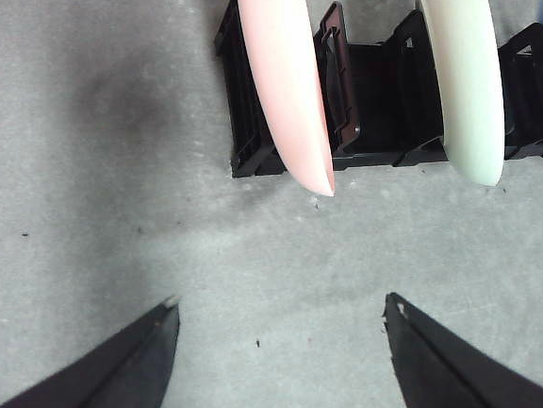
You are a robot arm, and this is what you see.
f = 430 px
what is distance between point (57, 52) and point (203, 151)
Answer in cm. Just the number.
12.9
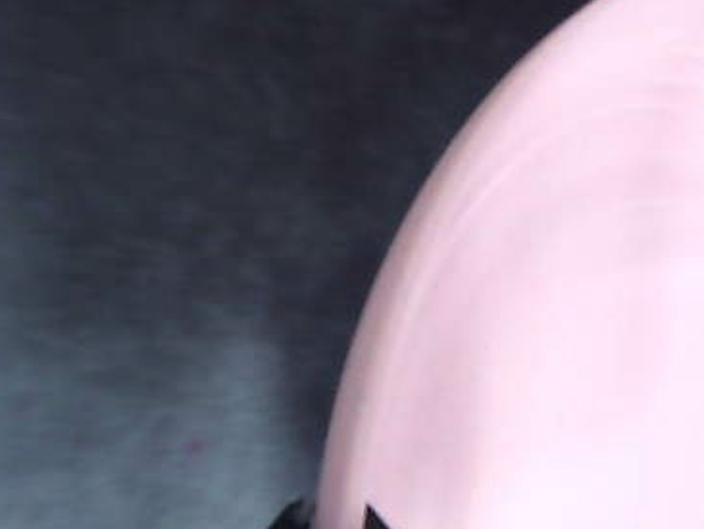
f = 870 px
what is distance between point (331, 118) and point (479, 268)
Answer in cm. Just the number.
5.6
